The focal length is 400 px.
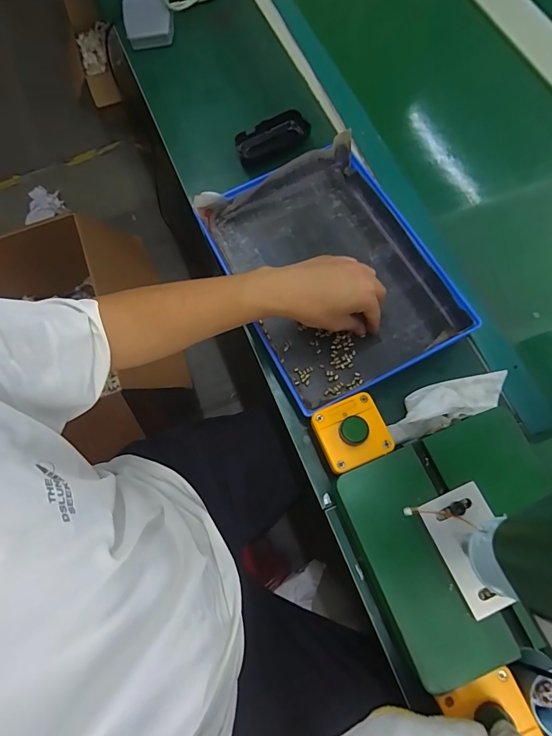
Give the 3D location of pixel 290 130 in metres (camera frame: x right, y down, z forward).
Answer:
(0.022, -0.362, 0.612)

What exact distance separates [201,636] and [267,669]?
0.737 ft

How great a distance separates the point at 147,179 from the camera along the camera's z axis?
1495 mm

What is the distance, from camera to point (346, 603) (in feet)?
3.45

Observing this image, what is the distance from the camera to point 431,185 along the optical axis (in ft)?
1.94

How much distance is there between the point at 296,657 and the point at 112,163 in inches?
66.97

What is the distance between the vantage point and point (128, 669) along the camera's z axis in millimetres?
272

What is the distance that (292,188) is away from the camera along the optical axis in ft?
1.90

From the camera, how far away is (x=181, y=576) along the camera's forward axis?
38.5 cm

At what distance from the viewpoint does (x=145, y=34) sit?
2.274 feet

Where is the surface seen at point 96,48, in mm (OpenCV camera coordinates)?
(-679, -1208, 1521)

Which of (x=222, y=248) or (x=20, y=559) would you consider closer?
(x=20, y=559)

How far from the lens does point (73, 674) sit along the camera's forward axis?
0.752 ft

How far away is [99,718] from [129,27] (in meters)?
0.94

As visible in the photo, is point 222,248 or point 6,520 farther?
point 222,248

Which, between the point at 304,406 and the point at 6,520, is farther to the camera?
the point at 304,406

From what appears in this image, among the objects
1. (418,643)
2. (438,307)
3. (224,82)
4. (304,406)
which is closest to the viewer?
(418,643)

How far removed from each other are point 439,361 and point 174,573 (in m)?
0.38

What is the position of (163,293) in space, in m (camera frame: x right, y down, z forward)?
(-0.117, -0.078, 0.419)

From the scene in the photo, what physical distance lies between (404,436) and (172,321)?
0.28m

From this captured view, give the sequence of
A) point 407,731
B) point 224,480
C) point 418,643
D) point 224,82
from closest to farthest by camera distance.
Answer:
point 407,731, point 418,643, point 224,480, point 224,82

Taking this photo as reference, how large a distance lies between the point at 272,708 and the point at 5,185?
1.91 meters

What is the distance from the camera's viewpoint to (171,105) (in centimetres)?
73.1
